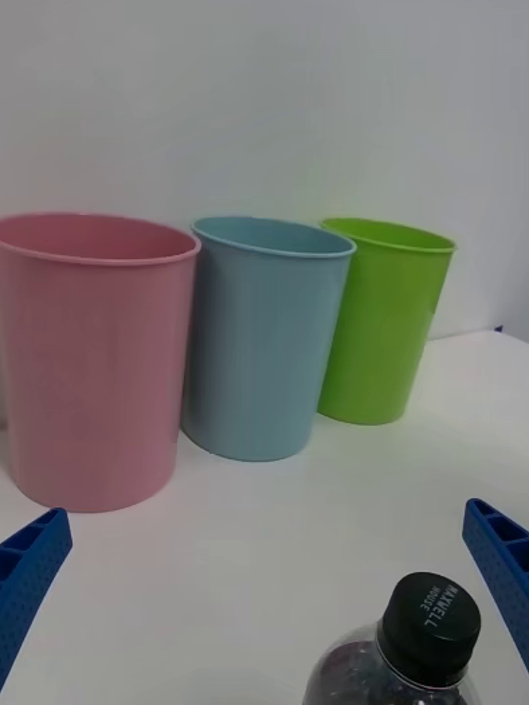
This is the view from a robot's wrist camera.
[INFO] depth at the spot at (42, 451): 431 mm
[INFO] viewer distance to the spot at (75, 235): 490 mm
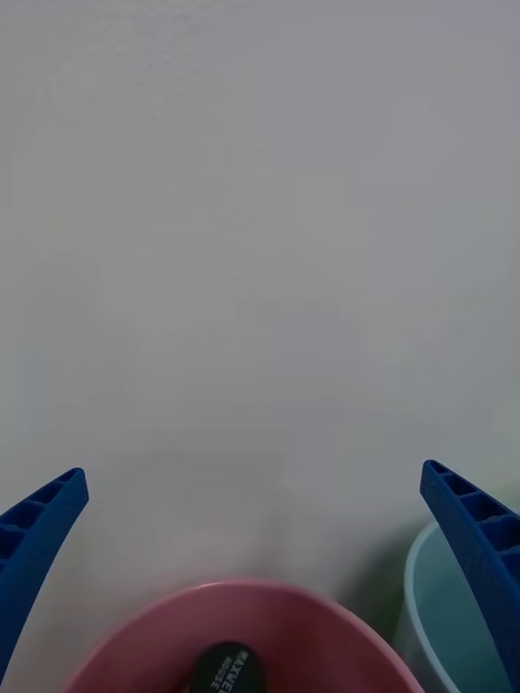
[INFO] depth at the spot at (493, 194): 214 mm
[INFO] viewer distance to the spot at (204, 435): 212 mm
